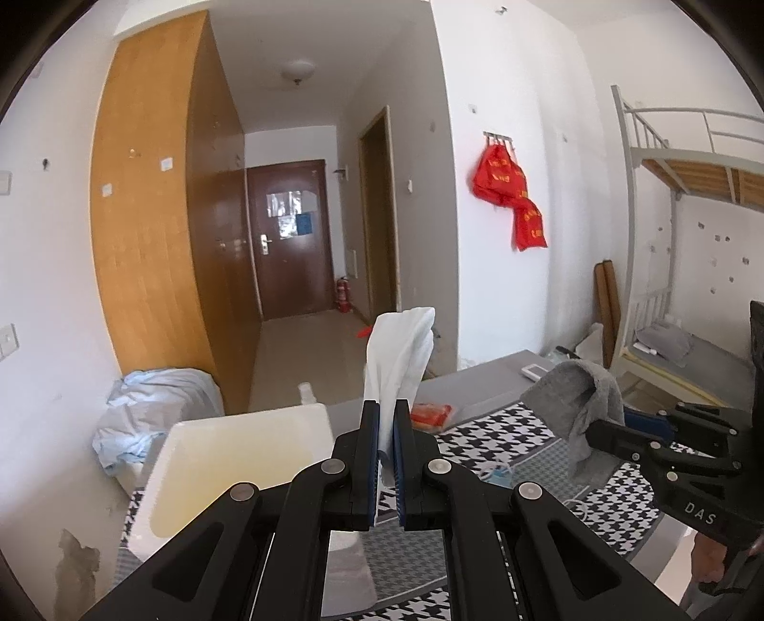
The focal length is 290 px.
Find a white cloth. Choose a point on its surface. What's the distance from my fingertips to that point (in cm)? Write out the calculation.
Where the fingertips would meet: pixel (383, 409), depth ≈ 13.1 cm
White cloth: pixel (399, 350), depth ≈ 14.0 cm
Forward = object depth - fingertip depth = 14.0 - 13.1 = 0.9 cm
Right of the fingertips ≈ 0.7 cm
Down from the fingertips ≈ -2.6 cm
Straight-line distance = sqrt(forward^2 + right^2 + down^2) = sqrt(0.9^2 + 0.7^2 + (-2.6)^2) = 2.8 cm
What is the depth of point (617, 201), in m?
1.71
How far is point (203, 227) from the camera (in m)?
1.29
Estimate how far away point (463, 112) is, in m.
1.17
